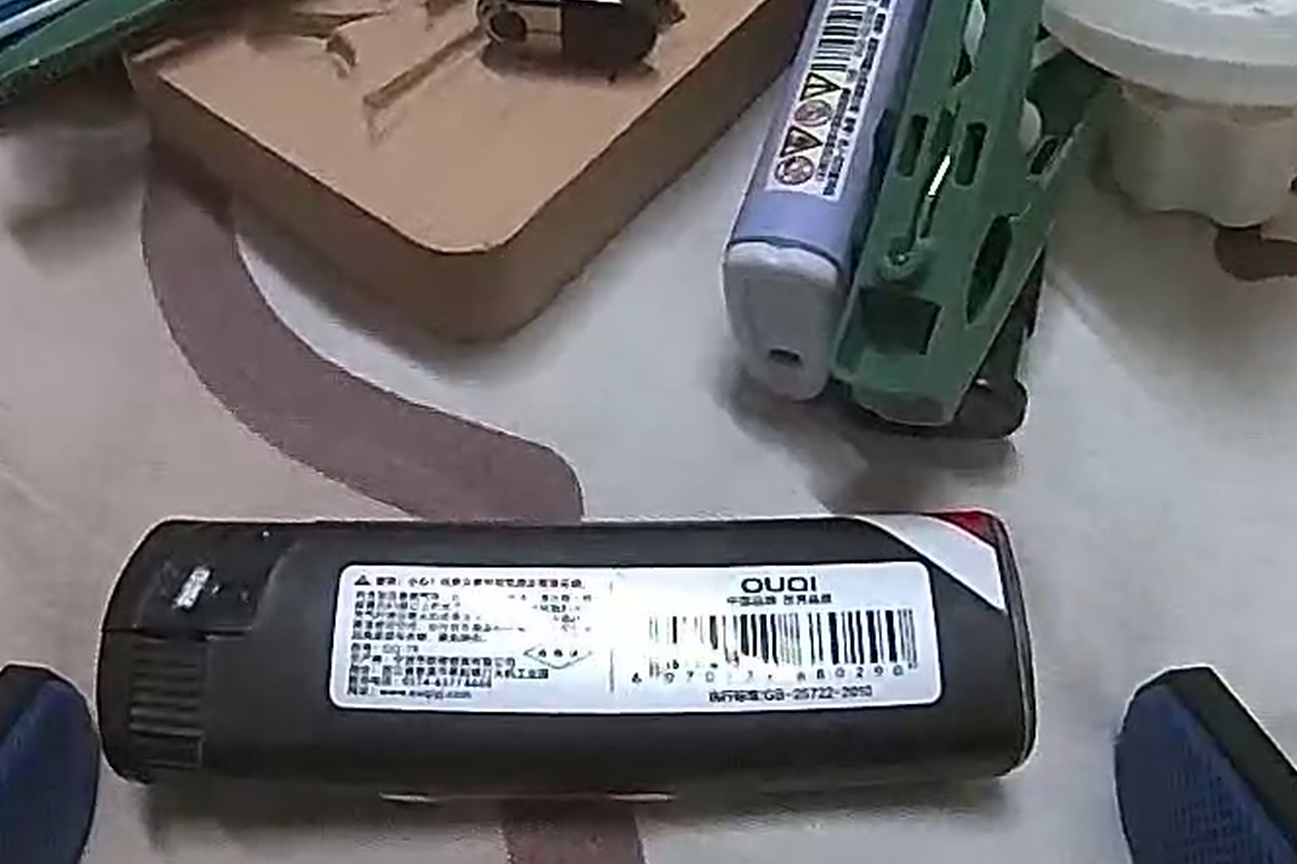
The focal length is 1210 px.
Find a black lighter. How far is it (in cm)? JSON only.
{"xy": [568, 648], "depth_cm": 9.3}
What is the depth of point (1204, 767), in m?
0.08
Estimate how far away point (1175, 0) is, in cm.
11.1
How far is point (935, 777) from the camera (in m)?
0.09
